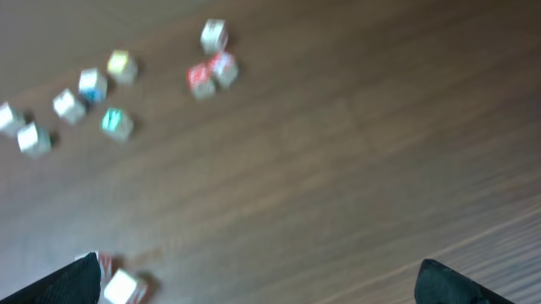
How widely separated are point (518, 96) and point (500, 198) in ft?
0.45

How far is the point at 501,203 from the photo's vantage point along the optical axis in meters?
0.36

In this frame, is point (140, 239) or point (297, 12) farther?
point (297, 12)

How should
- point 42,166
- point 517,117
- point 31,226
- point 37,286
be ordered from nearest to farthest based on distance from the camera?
point 37,286 → point 517,117 → point 31,226 → point 42,166

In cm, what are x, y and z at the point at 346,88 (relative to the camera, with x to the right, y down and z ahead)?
(10.2, -8.6, 45.0)

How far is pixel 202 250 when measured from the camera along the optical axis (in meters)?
0.39

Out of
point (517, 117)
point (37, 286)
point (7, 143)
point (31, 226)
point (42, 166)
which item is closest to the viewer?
point (37, 286)

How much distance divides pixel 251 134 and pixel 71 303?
371 millimetres

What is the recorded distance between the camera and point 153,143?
1.522 ft

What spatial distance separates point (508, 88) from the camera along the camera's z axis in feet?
1.35

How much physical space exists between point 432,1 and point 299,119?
0.896 ft

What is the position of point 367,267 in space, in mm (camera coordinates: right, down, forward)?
(102, 122, 349)

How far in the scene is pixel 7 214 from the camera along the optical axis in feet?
1.49

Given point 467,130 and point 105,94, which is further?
point 105,94

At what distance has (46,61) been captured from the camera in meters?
0.54

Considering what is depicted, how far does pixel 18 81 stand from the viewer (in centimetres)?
54.8

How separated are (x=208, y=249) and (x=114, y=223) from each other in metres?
0.14

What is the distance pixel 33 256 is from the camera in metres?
0.42

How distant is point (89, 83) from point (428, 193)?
0.50 meters

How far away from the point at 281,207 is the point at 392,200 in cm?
12.7

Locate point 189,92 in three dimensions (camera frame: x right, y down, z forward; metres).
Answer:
(-0.123, -0.090, 0.494)

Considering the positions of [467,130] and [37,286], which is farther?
[467,130]

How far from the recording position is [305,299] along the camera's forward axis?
34.5 centimetres
